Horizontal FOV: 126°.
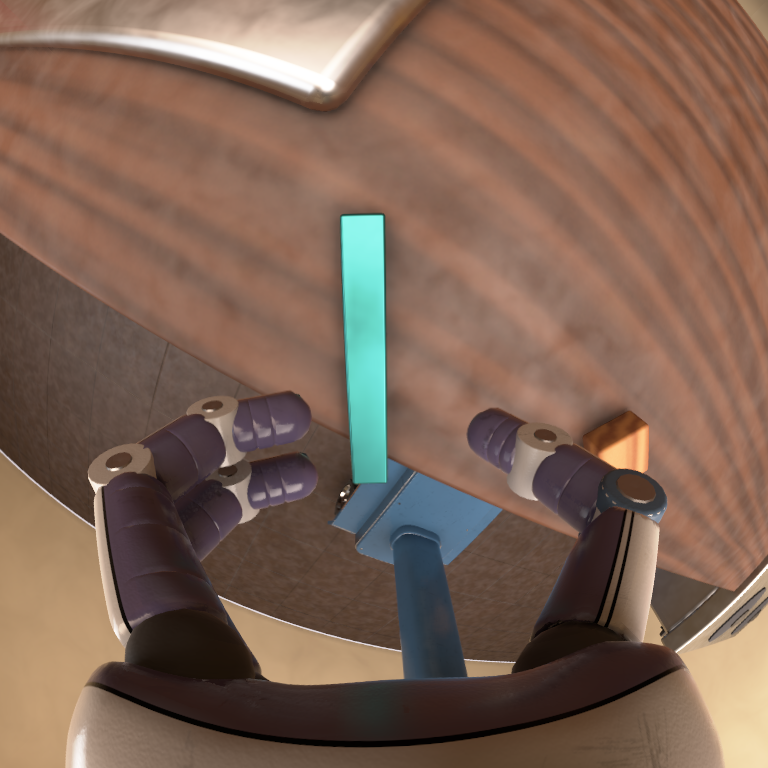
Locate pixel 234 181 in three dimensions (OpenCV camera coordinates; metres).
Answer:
(-0.087, -0.117, 0.167)

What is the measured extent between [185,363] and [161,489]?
127.3 cm

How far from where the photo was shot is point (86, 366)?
1.12 meters

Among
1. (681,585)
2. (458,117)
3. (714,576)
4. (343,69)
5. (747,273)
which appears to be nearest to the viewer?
(343,69)

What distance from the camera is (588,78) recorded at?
0.457ft

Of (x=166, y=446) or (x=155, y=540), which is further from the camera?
(x=166, y=446)

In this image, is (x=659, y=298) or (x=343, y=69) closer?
(x=343, y=69)

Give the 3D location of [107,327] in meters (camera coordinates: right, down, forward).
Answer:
(-1.085, -0.222, 1.062)

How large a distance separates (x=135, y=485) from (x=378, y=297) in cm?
15.1

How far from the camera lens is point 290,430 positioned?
9.9 cm

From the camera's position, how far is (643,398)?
23.1 cm

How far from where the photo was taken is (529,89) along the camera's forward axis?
147 mm

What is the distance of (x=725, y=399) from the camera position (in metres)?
0.24

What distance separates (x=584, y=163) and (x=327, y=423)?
0.24m

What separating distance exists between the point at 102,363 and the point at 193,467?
60.10 inches

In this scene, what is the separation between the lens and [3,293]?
941 millimetres

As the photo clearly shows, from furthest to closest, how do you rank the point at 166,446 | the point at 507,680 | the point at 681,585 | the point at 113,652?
the point at 113,652
the point at 681,585
the point at 166,446
the point at 507,680

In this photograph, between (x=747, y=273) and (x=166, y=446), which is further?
(x=747, y=273)

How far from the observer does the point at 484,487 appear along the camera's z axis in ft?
0.83

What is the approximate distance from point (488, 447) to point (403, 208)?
0.14 metres

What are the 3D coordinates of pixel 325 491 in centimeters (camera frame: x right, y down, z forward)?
(-23.8, 43.7, 136.6)

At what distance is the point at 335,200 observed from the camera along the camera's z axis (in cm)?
17.5

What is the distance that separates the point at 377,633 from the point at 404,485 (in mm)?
1528
